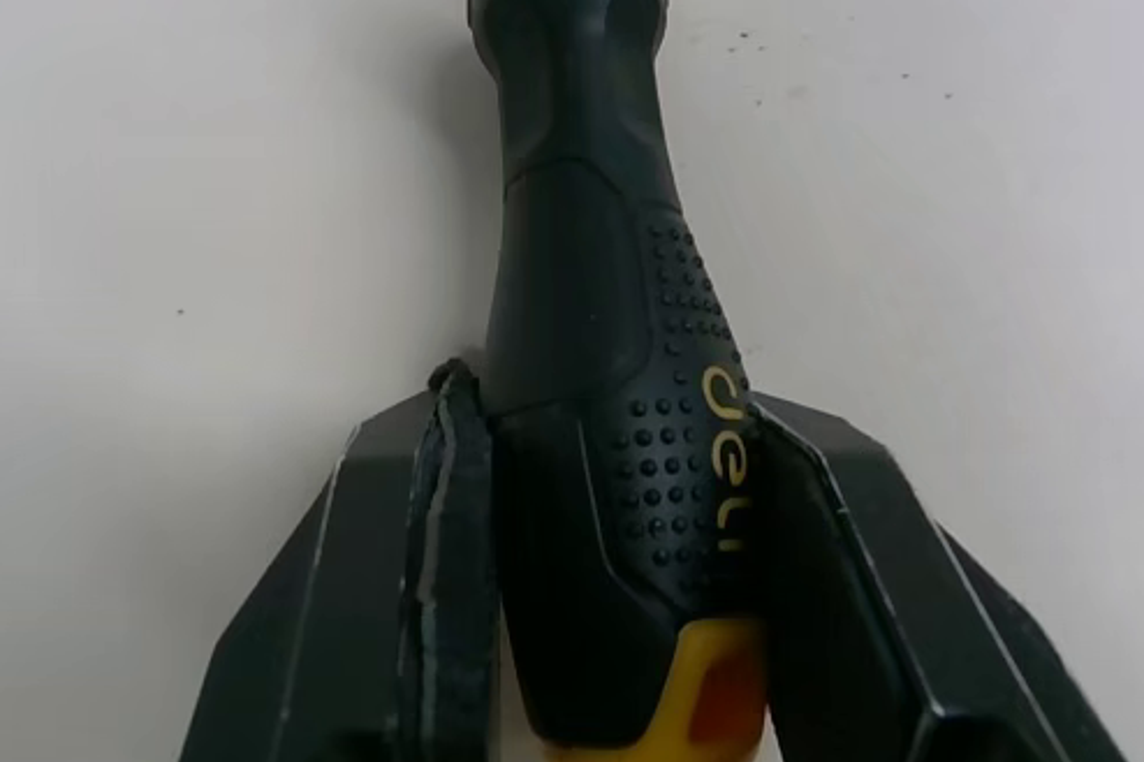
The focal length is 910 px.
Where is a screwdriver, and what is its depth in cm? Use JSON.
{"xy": [612, 374], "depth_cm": 8.0}
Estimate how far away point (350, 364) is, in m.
0.098
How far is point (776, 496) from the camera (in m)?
0.077
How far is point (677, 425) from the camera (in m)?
0.078
